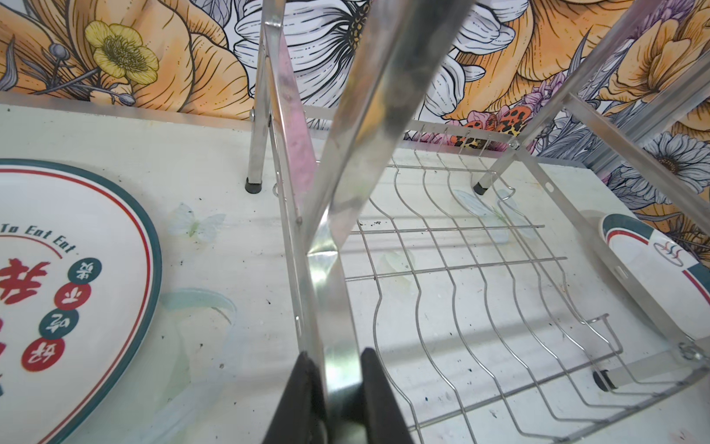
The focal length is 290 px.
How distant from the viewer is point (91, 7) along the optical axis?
0.239 m

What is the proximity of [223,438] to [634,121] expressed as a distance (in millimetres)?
806

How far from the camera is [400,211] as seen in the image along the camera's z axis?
1.111ft

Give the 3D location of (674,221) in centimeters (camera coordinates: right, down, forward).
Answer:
(58.6, -0.3, 57.3)

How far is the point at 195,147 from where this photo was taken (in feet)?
0.957

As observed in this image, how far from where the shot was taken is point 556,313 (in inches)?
13.14

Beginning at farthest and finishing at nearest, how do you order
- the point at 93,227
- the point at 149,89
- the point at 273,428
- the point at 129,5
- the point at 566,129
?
the point at 566,129 → the point at 149,89 → the point at 129,5 → the point at 93,227 → the point at 273,428

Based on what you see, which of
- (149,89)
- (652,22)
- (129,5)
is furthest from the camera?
(652,22)

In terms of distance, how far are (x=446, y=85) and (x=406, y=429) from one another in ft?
1.402

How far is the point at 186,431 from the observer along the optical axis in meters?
0.174

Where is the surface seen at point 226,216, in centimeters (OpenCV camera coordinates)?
(-11.6, -0.6, 26.1)

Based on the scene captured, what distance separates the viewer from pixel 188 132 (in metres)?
0.300

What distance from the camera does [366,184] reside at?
0.236 feet

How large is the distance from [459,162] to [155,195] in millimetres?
399

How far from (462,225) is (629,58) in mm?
403

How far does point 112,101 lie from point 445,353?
1.369 ft

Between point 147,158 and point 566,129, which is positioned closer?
point 147,158

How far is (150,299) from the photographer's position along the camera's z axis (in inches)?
7.25

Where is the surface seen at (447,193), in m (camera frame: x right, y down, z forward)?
(0.122, -0.037, 0.395)

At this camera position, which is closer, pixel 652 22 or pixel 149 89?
pixel 149 89

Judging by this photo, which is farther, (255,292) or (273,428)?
(255,292)

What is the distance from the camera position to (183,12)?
26.0 centimetres

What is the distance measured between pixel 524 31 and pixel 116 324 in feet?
1.685
